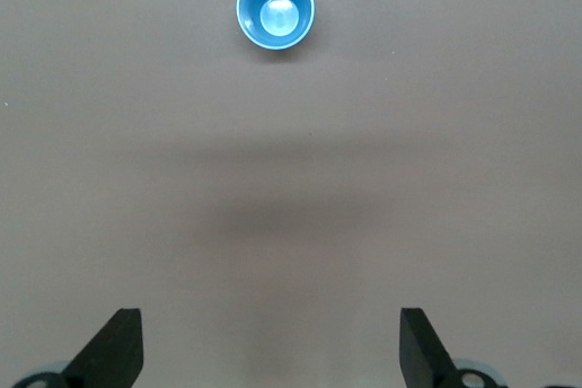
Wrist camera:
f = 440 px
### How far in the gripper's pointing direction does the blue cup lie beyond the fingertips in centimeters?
38.3 cm forward.

